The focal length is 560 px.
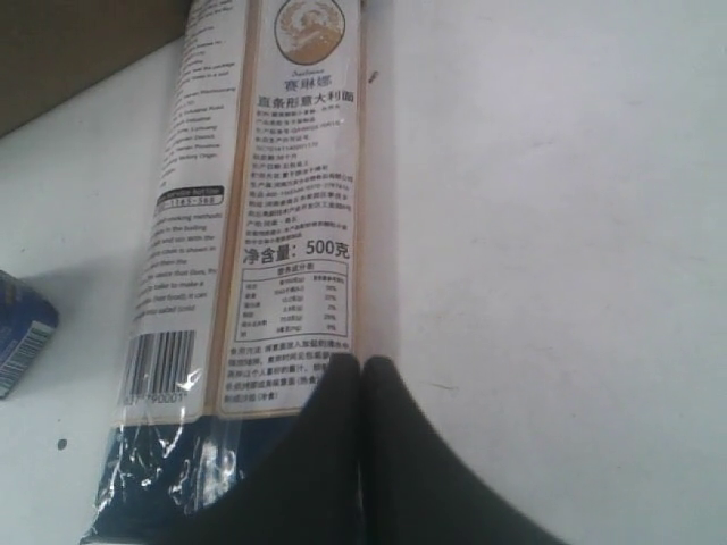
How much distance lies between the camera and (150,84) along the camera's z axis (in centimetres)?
29.4

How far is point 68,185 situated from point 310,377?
0.18 m

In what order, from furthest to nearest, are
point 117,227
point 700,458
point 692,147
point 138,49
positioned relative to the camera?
point 138,49 → point 117,227 → point 692,147 → point 700,458

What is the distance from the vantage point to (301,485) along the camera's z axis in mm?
71

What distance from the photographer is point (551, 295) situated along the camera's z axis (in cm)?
18.6

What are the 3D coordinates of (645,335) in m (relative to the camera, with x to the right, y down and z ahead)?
(0.086, 0.026, 0.173)

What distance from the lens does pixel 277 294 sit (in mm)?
187

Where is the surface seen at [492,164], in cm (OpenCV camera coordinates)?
(5.0, -3.3, 21.5)

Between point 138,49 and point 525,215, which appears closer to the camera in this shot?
point 525,215

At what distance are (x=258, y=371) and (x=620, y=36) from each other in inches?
7.42

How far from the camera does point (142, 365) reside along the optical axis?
0.610ft

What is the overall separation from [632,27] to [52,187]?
0.27 m

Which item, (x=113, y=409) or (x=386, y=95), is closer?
(x=113, y=409)

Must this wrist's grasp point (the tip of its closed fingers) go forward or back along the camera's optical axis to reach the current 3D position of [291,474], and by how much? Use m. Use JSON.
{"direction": "back", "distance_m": 0.047}

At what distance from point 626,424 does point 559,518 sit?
3.3 centimetres

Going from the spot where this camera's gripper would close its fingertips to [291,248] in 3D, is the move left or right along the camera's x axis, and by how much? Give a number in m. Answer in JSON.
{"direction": "left", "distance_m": 0.024}

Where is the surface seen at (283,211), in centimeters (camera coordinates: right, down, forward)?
(-2.9, -1.4, 20.4)

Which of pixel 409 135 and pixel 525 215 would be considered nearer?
pixel 525 215

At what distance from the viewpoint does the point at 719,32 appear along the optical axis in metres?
0.21

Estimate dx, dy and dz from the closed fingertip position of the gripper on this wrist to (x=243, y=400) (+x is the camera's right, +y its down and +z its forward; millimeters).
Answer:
(-36, 14, 52)

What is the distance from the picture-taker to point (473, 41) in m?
0.24

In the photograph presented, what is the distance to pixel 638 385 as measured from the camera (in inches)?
6.59

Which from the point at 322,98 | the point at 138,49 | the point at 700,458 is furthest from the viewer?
the point at 138,49

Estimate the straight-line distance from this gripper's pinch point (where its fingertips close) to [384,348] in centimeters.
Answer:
7.5

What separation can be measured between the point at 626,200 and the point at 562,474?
0.09 metres

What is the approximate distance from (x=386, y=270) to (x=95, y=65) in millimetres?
200

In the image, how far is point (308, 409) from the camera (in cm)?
9.2
